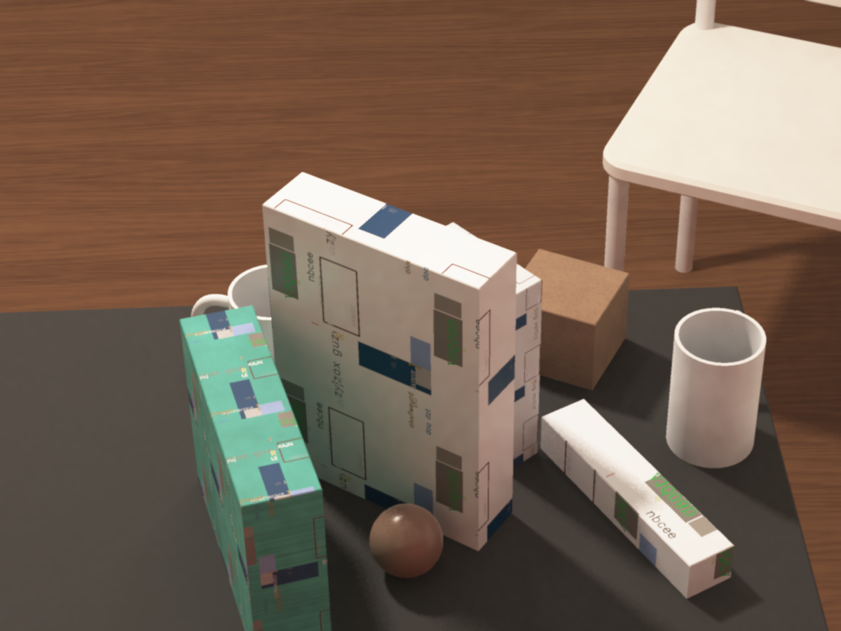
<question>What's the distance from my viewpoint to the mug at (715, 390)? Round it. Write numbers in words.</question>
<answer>five feet</answer>
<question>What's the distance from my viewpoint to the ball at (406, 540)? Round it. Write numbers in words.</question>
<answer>five feet</answer>
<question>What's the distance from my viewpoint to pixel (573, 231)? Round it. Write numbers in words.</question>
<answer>eleven feet</answer>
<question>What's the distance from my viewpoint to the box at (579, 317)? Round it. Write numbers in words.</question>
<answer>five feet</answer>
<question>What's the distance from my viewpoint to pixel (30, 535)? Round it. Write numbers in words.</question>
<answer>five feet</answer>
